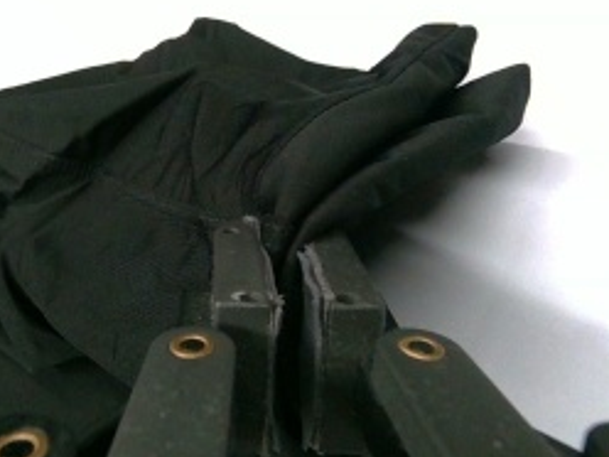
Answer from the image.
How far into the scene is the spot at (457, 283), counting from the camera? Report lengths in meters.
The camera is 0.149 meters from the spot at (457, 283).
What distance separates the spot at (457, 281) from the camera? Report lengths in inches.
I'd say 5.9 inches.
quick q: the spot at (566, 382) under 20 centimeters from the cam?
Yep.
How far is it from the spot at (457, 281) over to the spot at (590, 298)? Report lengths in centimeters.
About 2.9 centimeters, straight-line.
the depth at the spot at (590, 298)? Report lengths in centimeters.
Around 13.6 centimeters.
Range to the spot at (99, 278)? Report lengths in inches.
About 5.9 inches from the camera.
